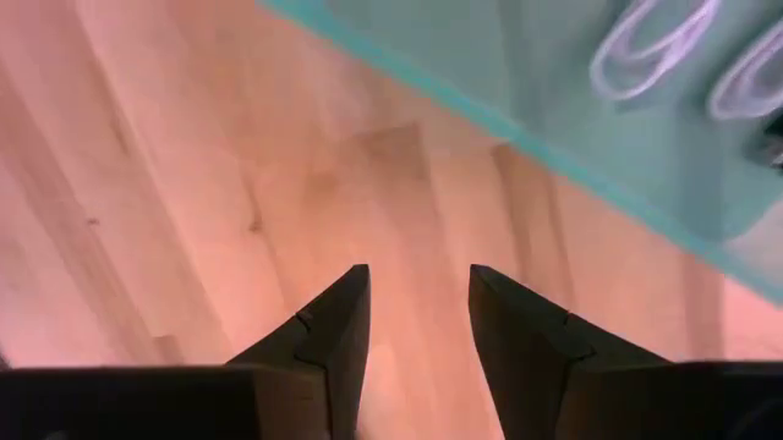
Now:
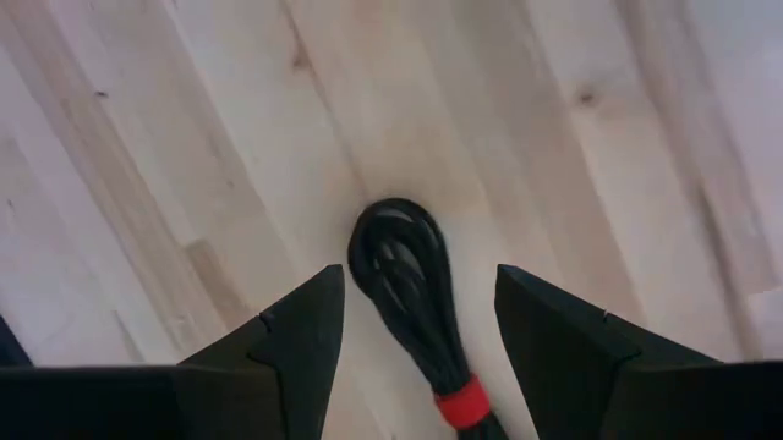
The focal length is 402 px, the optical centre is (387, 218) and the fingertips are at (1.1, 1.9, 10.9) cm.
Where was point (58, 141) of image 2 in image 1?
[55, 248]
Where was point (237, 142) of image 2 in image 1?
[201, 274]
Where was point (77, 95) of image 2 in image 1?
[72, 218]
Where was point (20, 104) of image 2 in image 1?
[24, 217]
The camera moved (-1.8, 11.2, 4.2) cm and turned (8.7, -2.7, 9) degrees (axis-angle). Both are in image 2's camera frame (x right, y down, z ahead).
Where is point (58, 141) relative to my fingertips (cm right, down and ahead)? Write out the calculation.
Match in image 1: (55, 248)
Lens distortion: small
With the camera's turn undone = (55, 248) rotated by (-8.7, 2.7, -9) degrees = (89, 359)
Parallax in y = 359 - 141 = 218 px
Pixels from centre = 359 - 218 = 141 px
Depth = (focal length · move down - pixels from centre · move ahead) / parallax = (402 · 11.2 - 141 · 4.2) / 218 = (4502.4 - 592.2) / 218 = 3910.2 / 218 = 17.9 cm
Right of the camera ≈ -14.9 cm
Down from the camera ≈ -3.5 cm
From the fingertips = (right, down, depth) - fingertips = (-14.9, -3.5, 17.9) - (1.1, 1.9, 10.9) = (-16.0, -5.4, 7.0) cm
Is that point where the fingertips would close? no
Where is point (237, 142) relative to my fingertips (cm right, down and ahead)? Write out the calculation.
Match in image 1: (201, 274)
Lens distortion: small
With the camera's turn undone = (201, 274) rotated by (-8.7, 2.7, -9) degrees = (233, 364)
Parallax in y = 364 - 142 = 222 px
Pixels from centre = 364 - 218 = 146 px
Depth = (focal length · move down - pixels from centre · move ahead) / parallax = (402 · 11.2 - 146 · 4.2) / 222 = (4502.4 - 613.2) / 222 = 3889.2 / 222 = 17.5 cm
Right of the camera = (x - centre x) · depth / focal length = (237 - 387) · 17.5 / 402 = -6.5 cm
Down from the camera = (y - centre y) · depth / focal length = (142 - 218) · 17.5 / 402 = -3.3 cm
From the fingertips = (right, down, depth) - fingertips = (-6.5, -3.3, 17.5) - (1.1, 1.9, 10.9) = (-7.6, -5.2, 6.6) cm
Is that point where the fingertips would close? no
